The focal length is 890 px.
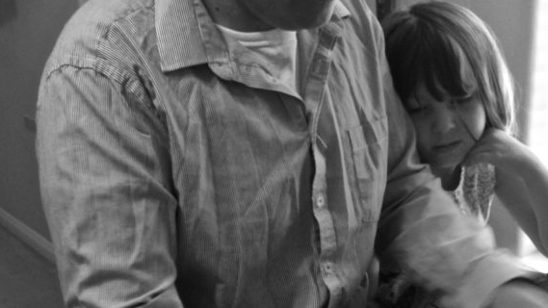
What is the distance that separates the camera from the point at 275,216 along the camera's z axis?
3.46ft

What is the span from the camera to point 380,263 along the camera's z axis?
4.61ft

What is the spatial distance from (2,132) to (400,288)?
2.56m

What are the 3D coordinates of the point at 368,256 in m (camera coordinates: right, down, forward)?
(0.13, 0.14, 1.21)

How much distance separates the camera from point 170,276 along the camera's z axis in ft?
3.03

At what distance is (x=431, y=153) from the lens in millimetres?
1510

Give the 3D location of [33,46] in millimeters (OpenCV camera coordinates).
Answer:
(-834, -372, 3096)

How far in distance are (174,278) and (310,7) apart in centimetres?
33

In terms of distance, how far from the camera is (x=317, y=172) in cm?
109

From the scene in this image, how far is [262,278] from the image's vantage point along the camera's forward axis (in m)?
1.07

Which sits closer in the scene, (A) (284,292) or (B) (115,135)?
(B) (115,135)

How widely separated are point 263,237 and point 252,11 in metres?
0.26

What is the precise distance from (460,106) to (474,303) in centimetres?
49

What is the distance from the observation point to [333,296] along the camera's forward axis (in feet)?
3.68

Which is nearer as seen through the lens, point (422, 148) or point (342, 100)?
point (342, 100)

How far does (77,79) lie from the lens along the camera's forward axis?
94 centimetres

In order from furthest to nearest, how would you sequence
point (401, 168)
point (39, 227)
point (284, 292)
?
1. point (39, 227)
2. point (401, 168)
3. point (284, 292)

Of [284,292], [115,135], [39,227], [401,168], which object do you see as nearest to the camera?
[115,135]

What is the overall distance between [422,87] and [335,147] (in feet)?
1.34

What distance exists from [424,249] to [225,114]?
393 mm

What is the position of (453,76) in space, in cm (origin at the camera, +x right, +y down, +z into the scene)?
(30, -13, 149)

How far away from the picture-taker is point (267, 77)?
3.46ft
